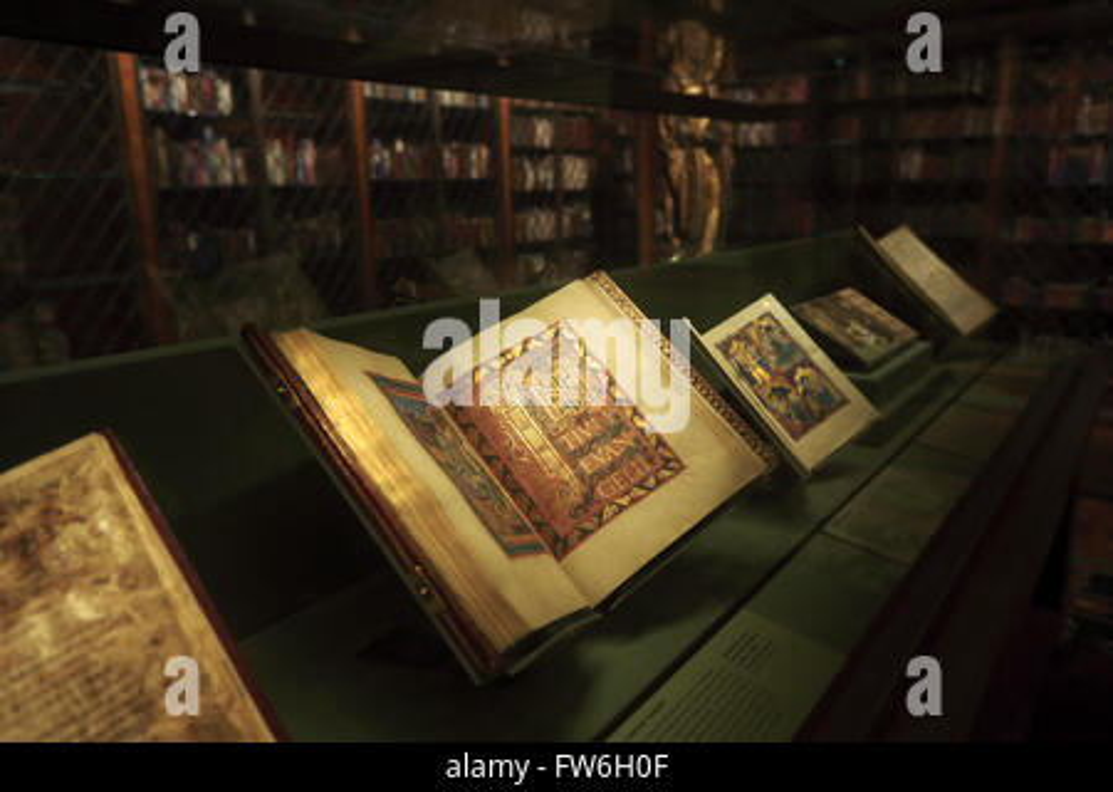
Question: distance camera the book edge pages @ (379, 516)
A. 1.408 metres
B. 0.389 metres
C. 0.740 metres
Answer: C

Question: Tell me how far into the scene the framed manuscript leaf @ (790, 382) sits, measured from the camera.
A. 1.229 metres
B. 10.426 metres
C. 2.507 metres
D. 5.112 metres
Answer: A

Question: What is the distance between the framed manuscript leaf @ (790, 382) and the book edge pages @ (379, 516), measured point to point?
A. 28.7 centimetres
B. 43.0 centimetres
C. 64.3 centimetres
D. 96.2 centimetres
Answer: C

